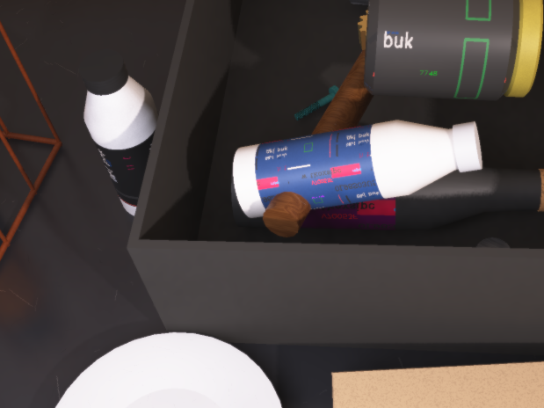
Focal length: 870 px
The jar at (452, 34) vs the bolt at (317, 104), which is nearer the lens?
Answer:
the jar
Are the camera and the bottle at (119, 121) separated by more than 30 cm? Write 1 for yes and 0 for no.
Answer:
1
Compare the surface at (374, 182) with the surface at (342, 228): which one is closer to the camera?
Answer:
the surface at (374, 182)
